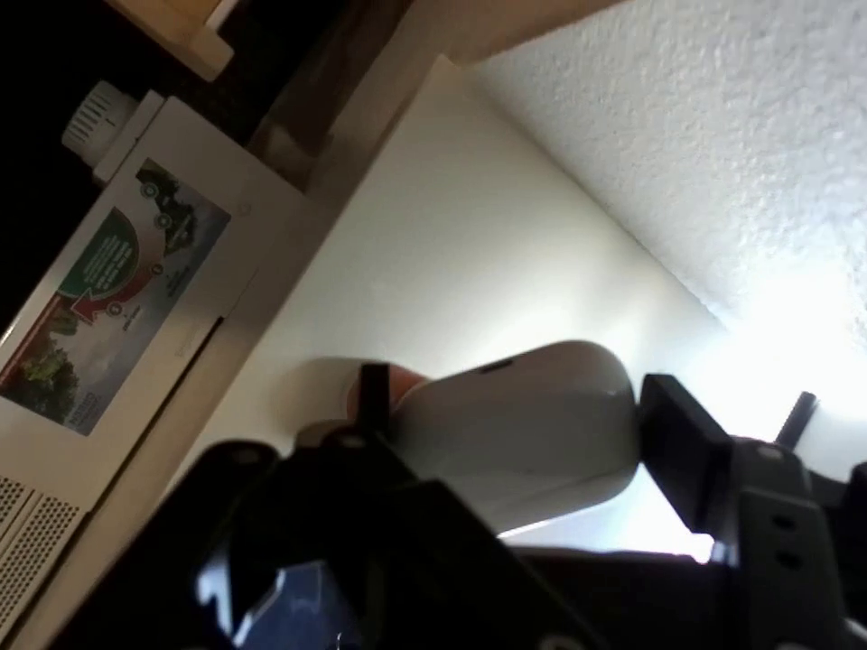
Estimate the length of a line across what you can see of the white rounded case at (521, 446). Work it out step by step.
Real span ≈ 4.1 cm
Edge pixels: (495, 362), (544, 520)
Span in pixels = √((544 - 495)² + (520 - 362)²) = 165 px
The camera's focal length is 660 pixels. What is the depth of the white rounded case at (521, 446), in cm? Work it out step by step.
Distance = focal length × real span / span in pixels = 660 × 4.1 / 165 = 16.4 cm
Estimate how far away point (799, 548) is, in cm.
9.0
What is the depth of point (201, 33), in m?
0.41
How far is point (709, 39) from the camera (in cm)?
29.3
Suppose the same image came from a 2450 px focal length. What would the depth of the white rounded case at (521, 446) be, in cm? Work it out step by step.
Distance = focal length × real span / span in pixels = 2450 × 4.1 / 165 = 60.9 cm
